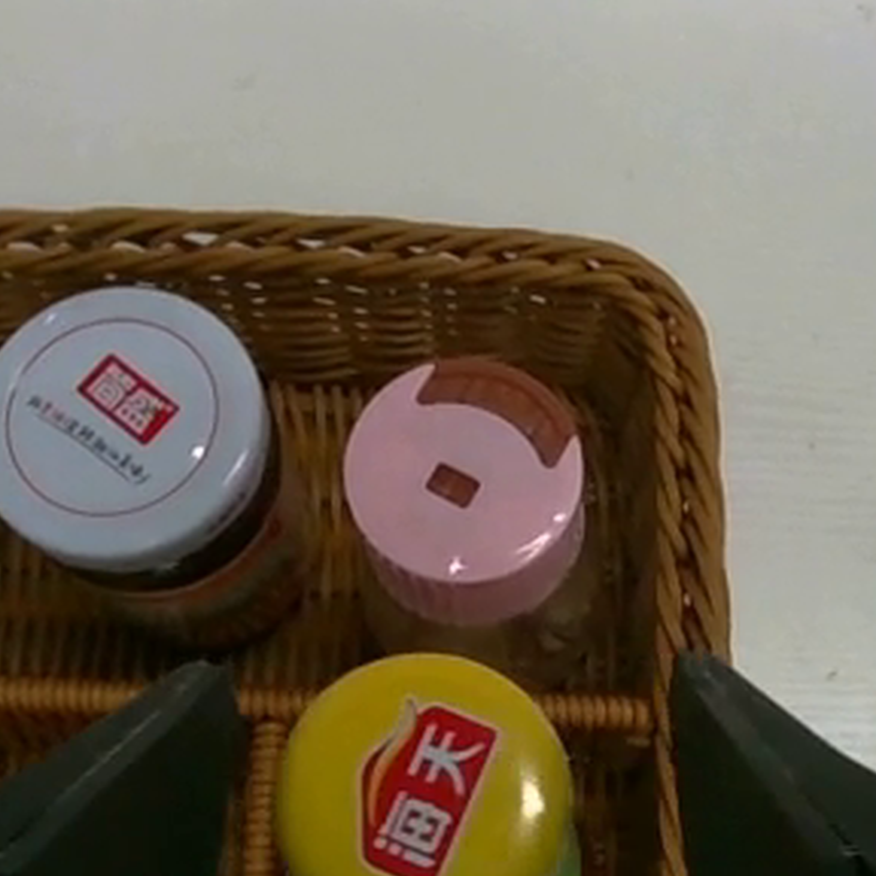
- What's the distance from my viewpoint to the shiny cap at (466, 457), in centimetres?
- 23.3 cm
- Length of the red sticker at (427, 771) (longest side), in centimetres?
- 1.9 cm
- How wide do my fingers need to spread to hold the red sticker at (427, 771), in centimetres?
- 1.2 cm
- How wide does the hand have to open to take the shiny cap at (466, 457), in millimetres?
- 46 mm
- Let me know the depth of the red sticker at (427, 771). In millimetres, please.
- 132 mm
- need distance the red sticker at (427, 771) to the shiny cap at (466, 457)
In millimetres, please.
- 109 mm
